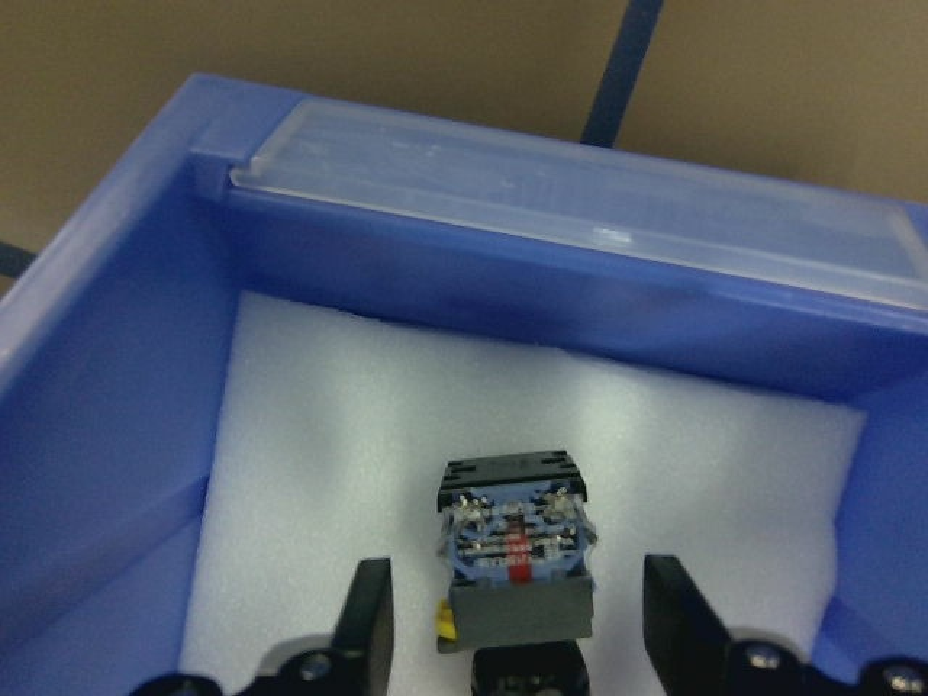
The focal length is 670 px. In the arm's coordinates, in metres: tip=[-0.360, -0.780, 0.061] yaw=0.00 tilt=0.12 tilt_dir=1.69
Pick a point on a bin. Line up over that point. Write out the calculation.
Bin: pixel (743, 279)
Where the gripper would land: (516, 590)
Offset right in the picture ≈ 0.049 m
Offset up in the picture ≈ 0.071 m
Picture right, in the arm's axes = (cos(yaw), sin(yaw)) = (cos(0.00), sin(0.00)) = (1.000, 0.000)
Picture up, in the arm's axes = (-sin(yaw), cos(yaw)) = (0.000, 1.000)
Move = offset right × picture right + offset up × picture up = 0.049 × (1.000, 0.000) + 0.071 × (0.000, 1.000) = (0.049, 0.071) m
Target = tip + move = (-0.360, -0.780) + (0.049, 0.071) = (-0.311, -0.709) m
Length of the move = √(0.049² + 0.071²) = 0.086 m
Lined up before the move (within 0.02 m)? 0.086 ≥ 0.02, so no
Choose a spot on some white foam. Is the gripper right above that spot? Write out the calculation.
White foam: pixel (350, 409)
Where the gripper would land: (516, 590)
Offset right in the picture ≈ -0.043 m
Offset up in the picture ≈ 0.041 m
Picture right, in the arm's axes = (cos(yaw), sin(yaw)) = (cos(0.00), sin(0.00)) = (1.000, 0.000)
Picture up, in the arm's axes = (-sin(yaw), cos(yaw)) = (0.000, 1.000)
Move = offset right × picture right + offset up × picture up = -0.043 × (1.000, 0.000) + 0.041 × (0.000, 1.000) = (-0.043, 0.041) m
Target = tip + move = (-0.360, -0.780) + (-0.043, 0.041) = (-0.403, -0.739) m
Length of the move = √((-0.043)² + 0.041²) = 0.059 m
Lined up (within 0.02 m)? 0.059 ≥ 0.02, so no
